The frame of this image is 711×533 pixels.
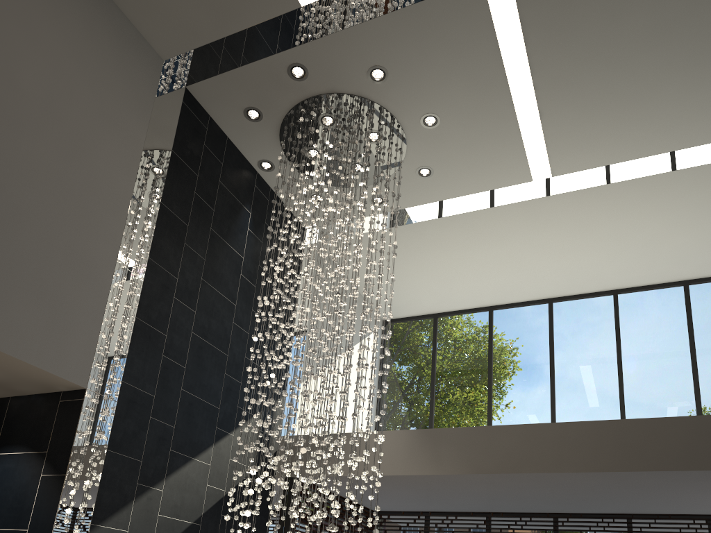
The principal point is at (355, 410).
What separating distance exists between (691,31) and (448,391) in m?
5.19

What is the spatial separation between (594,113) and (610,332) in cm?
343

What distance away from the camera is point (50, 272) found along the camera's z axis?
13.7 ft

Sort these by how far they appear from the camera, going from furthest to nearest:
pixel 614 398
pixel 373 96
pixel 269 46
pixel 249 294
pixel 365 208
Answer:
pixel 614 398 > pixel 249 294 > pixel 365 208 > pixel 373 96 > pixel 269 46

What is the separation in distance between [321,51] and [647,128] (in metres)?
3.11

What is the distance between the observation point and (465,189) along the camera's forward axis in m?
6.65

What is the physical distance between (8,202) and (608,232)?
6267 millimetres

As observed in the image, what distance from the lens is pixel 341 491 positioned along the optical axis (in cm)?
746

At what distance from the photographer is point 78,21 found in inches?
178

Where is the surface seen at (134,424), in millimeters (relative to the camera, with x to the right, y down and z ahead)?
(-1766, 113, 4781)

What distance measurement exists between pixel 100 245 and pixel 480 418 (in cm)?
567

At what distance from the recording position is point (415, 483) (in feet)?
21.8

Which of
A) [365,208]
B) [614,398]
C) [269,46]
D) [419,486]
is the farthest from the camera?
[614,398]

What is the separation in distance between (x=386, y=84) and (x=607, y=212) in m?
3.04

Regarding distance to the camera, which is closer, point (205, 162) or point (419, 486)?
point (205, 162)

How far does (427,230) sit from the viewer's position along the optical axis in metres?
7.42

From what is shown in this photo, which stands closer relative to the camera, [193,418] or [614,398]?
[193,418]

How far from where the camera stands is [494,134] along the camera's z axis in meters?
5.86

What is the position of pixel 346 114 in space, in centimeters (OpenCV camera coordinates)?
(-8, -285, 577)

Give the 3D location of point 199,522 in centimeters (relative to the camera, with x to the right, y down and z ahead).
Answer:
(-141, 101, 542)

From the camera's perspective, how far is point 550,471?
5.68m

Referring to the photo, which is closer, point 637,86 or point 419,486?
point 637,86

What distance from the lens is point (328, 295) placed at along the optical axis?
16.5 feet
